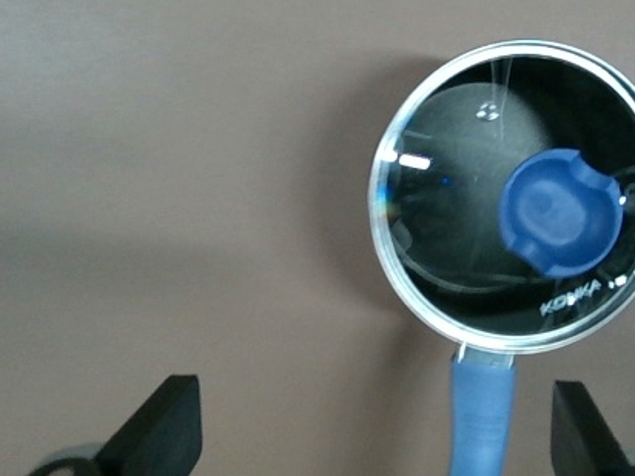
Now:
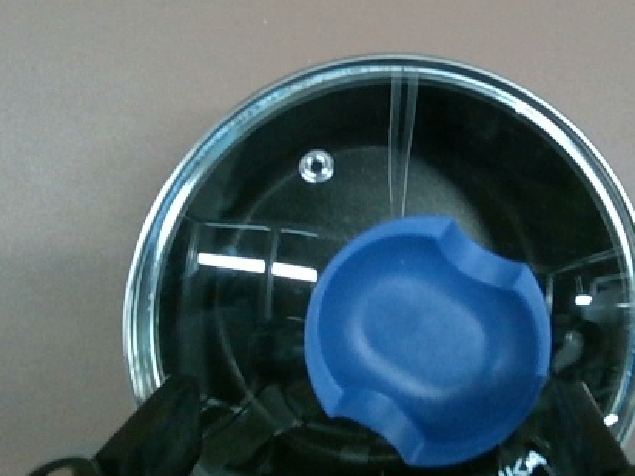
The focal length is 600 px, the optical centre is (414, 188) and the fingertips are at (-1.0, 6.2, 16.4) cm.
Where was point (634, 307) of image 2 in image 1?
out of view
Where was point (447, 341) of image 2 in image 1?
[566, 216]
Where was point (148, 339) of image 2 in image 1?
[383, 206]
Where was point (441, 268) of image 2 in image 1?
[566, 177]
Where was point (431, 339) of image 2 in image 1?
[558, 215]
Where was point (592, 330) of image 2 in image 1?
[626, 218]
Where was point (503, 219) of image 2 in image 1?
[568, 136]
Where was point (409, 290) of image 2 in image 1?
[548, 188]
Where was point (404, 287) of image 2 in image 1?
[546, 187]
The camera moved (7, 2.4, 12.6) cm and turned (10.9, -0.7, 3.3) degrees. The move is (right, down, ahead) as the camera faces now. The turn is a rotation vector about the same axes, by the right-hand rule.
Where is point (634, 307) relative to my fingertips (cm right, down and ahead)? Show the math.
In image 1: out of view, so can't triangulate
Estimated depth ≈ 20.2 cm
Right of the camera = (x − centre x) × depth / focal length = (634 − 414) × 20.2 / 600 = 7.4 cm
Down from the camera = (y − centre y) × depth / focal length = (307 − 188) × 20.2 / 600 = 4.0 cm
From the fingertips = (right, down, depth) − fingertips = (7.4, 4.0, 20.2) − (-1.0, 6.2, 16.4) = (8.4, -2.2, 3.8) cm
Between the fingers? no
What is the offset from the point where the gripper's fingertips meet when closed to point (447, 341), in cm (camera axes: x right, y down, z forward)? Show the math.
In image 1: (566, 216)
Lens distortion: small
Without the rotation = (566, 216) rotated by (-10.9, 0.7, -3.3) degrees = (583, 324)
Parallax in x = 583 − 447 = 136 px
Pixels from centre = 583 − 414 = 169 px
Depth = (focal length × move right − pixels from centre × move ahead) / parallax = (600 × 7 − 169 × 12.6) / 136 = (4200 − 2129.4) / 136 = 2070.6 / 136 = 15.2 cm
Right of the camera = (x − centre x) × depth / focal length = (447 − 414) × 15.2 / 600 = 0.8 cm
Down from the camera = (y − centre y) × depth / focal length = (341 − 188) × 15.2 / 600 = 3.9 cm
From the fingertips = (right, down, depth) − fingertips = (0.8, 3.9, 15.2) − (-1.0, 6.2, 16.4) = (1.8, -2.3, -1.2) cm
Between the fingers? no
